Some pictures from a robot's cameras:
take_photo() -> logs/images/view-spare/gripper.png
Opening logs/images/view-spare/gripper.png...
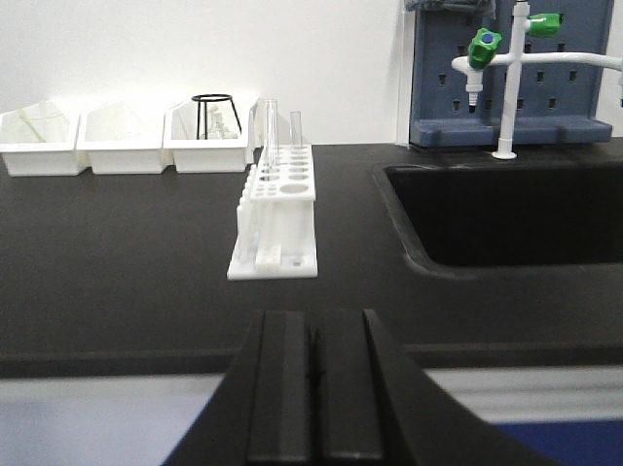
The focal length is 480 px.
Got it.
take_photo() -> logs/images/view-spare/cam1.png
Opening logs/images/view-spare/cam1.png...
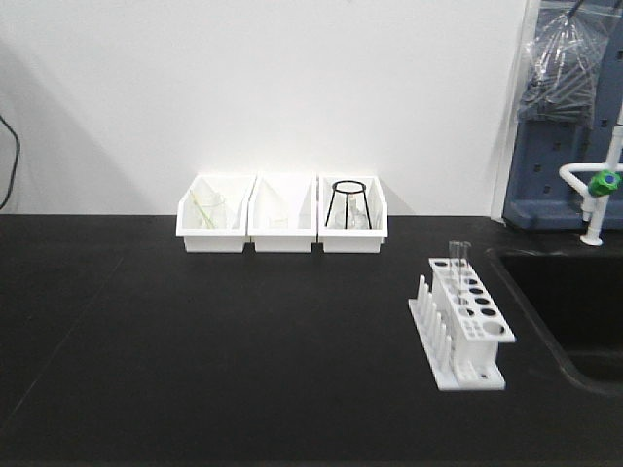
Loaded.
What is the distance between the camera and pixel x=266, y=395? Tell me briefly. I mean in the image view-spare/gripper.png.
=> Around 8.7 cm.
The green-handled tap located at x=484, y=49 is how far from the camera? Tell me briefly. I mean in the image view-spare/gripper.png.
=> The camera is 70.6 cm from the green-handled tap located at x=484, y=49.
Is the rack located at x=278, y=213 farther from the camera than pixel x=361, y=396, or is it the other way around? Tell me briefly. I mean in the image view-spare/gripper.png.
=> I think the rack located at x=278, y=213.
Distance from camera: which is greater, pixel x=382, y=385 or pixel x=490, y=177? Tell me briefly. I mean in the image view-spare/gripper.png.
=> Pixel x=490, y=177 is more distant.
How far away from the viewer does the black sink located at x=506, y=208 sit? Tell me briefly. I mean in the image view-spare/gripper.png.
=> Maybe 93.6 cm.
